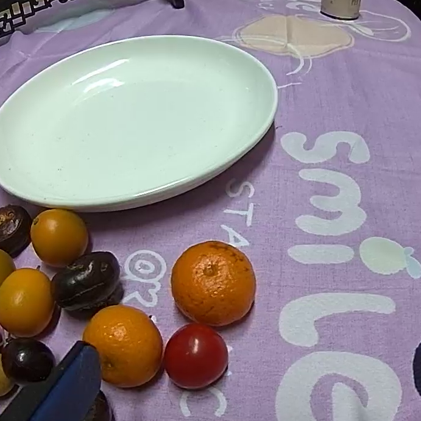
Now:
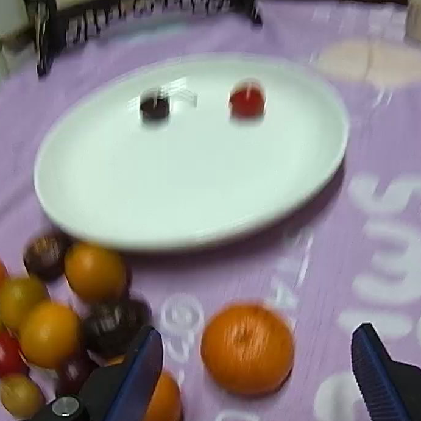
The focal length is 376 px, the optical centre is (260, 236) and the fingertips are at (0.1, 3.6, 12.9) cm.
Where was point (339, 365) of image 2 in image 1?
[296, 292]
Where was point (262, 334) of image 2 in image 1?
[226, 269]
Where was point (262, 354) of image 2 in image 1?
[230, 281]
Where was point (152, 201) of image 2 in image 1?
[102, 167]
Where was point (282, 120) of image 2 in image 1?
[214, 89]
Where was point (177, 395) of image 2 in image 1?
[156, 335]
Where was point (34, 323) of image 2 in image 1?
[6, 290]
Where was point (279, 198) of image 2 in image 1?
[220, 154]
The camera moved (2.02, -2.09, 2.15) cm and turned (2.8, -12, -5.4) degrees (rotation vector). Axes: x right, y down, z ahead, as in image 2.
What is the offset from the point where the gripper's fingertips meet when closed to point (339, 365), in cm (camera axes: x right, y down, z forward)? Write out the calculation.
Match in image 1: (296, 292)
Lens distortion: too large to triangulate
Estimated depth ≈ 18.3 cm
Right of the camera ≈ 4.1 cm
Down from the camera ≈ 6.7 cm
Offset = (right, down, depth) - fingertips = (4.1, 6.7, 18.3) - (0.1, 3.6, 12.9) = (4.0, 3.1, 5.4) cm
Between the fingers? no
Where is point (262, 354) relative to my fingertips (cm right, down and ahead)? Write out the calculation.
Match in image 1: (230, 281)
Lens distortion: too large to triangulate
Estimated depth ≈ 16.1 cm
Right of the camera = (x - centre x) · depth / focal length = (262 - 260) · 16.1 / 376 = 0.1 cm
Down from the camera = (y - centre y) · depth / focal length = (354 - 236) · 16.1 / 376 = 5.1 cm
Offset = (right, down, depth) - fingertips = (0.1, 5.1, 16.1) - (0.1, 3.6, 12.9) = (0.0, 1.5, 3.2) cm
Between the fingers? no
